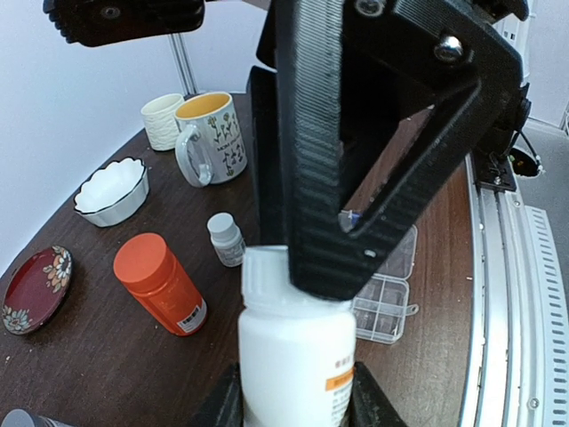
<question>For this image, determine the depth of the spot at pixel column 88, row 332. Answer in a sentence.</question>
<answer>I'd say 29.1 cm.</answer>
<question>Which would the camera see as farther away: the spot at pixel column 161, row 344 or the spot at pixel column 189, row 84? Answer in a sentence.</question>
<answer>It would be the spot at pixel column 189, row 84.</answer>
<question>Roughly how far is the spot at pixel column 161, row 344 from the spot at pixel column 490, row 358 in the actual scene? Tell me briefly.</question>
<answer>About 33.3 cm.</answer>
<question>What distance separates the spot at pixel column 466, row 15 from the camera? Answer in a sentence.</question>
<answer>I'd estimate 5.1 cm.</answer>
